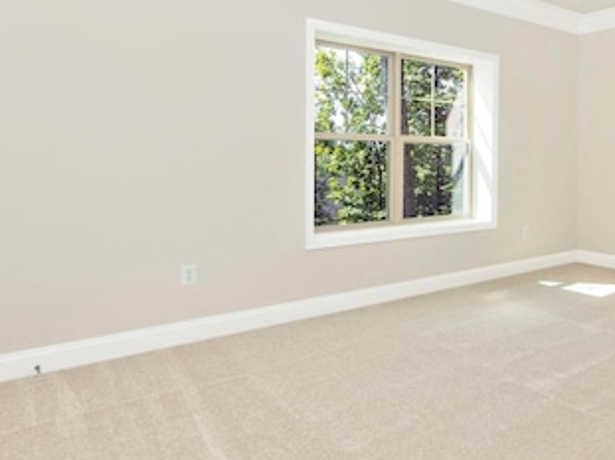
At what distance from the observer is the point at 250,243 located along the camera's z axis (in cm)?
384

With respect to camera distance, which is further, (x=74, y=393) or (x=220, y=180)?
(x=220, y=180)

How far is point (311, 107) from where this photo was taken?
3.93 meters

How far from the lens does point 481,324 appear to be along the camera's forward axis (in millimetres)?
3701

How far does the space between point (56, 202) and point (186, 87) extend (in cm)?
95

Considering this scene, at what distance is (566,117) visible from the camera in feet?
17.3

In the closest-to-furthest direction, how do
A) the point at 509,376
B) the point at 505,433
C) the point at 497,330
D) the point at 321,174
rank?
the point at 505,433
the point at 509,376
the point at 497,330
the point at 321,174

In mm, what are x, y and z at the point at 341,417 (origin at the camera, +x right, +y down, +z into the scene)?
(180, 837, 2578)

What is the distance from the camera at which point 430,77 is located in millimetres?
4779

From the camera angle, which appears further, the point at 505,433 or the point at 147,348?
the point at 147,348

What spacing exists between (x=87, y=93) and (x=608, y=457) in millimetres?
3151

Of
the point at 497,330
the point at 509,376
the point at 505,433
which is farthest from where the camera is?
the point at 497,330

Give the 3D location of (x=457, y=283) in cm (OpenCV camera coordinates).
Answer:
(136, 48, 475)

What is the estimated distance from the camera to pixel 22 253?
3274 millimetres

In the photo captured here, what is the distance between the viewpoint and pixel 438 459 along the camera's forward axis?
218cm

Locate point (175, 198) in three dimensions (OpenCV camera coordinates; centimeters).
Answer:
(-75, -21, 359)

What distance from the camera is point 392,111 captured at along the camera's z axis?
4564 millimetres

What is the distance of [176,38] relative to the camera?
3.47m

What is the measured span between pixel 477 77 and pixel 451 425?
11.6ft

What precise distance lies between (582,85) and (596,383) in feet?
12.5

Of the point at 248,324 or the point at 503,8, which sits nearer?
the point at 248,324

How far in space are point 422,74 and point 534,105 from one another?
1.29 m

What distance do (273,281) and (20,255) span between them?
56.0 inches
